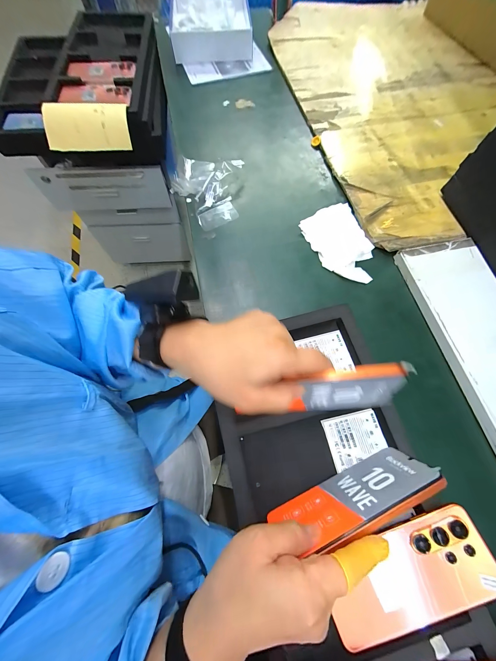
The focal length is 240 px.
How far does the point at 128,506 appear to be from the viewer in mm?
217

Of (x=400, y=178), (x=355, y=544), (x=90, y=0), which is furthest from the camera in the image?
(x=90, y=0)

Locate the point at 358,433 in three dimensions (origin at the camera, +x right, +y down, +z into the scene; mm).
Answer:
(143, 134, 311)

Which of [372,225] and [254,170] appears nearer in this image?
[372,225]

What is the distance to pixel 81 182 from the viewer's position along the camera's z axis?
71.6 cm

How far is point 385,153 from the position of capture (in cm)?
49.9

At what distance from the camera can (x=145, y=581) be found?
21.4 centimetres

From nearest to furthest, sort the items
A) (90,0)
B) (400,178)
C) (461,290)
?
(461,290) → (400,178) → (90,0)

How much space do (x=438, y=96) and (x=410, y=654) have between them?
3.255ft

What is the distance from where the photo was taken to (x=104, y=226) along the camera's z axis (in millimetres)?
959

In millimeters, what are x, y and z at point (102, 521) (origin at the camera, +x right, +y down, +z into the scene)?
(-122, 160, 201)

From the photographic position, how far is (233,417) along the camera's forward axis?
305mm

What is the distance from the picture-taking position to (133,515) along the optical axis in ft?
0.718

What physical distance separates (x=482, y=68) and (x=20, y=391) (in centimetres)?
118.1

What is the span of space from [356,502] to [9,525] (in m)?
0.266

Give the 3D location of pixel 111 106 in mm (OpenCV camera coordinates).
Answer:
(-303, -498, 533)

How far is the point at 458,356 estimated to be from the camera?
1.098 feet

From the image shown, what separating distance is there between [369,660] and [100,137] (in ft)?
3.013

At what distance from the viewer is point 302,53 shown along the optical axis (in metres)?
0.632

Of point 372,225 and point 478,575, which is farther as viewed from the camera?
point 372,225

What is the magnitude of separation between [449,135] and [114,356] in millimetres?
791

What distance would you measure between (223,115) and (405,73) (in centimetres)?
50.8

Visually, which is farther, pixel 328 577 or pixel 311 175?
pixel 311 175
